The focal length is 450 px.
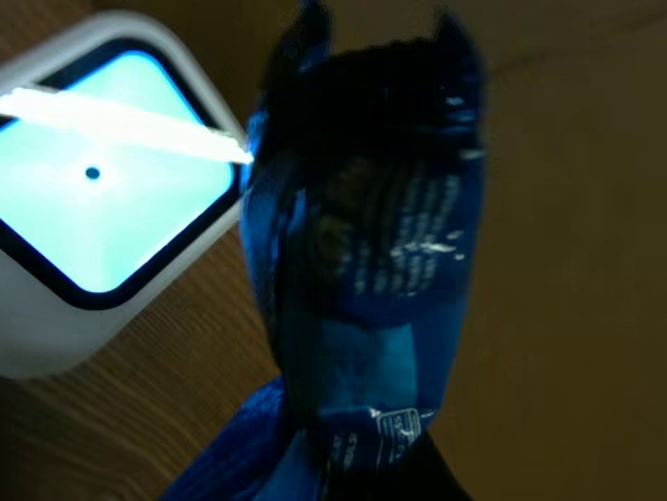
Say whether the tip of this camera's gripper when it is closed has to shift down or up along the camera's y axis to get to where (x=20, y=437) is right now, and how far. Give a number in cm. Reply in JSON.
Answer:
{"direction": "down", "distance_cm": 4.7}

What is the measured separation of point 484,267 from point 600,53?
0.455 feet

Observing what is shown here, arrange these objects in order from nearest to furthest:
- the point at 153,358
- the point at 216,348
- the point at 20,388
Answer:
the point at 20,388
the point at 153,358
the point at 216,348

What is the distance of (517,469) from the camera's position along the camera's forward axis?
0.421 metres

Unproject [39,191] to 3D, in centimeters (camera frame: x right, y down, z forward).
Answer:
(-10.2, -2.1, 16.3)

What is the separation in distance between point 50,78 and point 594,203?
242mm

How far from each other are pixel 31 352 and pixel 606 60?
0.257 metres

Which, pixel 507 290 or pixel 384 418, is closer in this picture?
pixel 384 418

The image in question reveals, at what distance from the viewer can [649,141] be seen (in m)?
0.193

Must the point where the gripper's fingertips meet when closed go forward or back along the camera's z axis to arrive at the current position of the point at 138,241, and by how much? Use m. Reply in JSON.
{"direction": "forward", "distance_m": 0.089}

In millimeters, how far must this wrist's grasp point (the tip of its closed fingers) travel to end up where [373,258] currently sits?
49

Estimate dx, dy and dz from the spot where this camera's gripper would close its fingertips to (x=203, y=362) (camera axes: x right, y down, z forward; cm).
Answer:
(-8.3, 3.2, 17.9)

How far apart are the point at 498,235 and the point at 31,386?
0.811 ft

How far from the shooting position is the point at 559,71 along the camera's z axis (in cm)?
19.0

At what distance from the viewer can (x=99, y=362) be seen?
23.0cm

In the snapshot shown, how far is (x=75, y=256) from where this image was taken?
0.562 feet

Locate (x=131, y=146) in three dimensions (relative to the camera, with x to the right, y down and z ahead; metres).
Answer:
(-0.077, -0.040, 0.178)

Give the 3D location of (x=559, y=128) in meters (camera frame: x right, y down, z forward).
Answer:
(0.107, -0.057, 0.205)

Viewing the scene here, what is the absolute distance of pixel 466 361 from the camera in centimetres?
34.9

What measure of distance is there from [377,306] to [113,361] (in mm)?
216

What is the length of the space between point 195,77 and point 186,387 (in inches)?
6.68

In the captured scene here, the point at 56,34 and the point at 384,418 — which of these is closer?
the point at 384,418

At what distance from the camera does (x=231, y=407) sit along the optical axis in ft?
0.934

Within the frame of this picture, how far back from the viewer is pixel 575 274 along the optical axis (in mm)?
254

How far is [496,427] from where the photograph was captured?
392 mm

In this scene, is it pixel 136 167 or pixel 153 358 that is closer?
pixel 136 167

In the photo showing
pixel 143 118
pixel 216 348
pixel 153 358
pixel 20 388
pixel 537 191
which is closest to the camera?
pixel 143 118
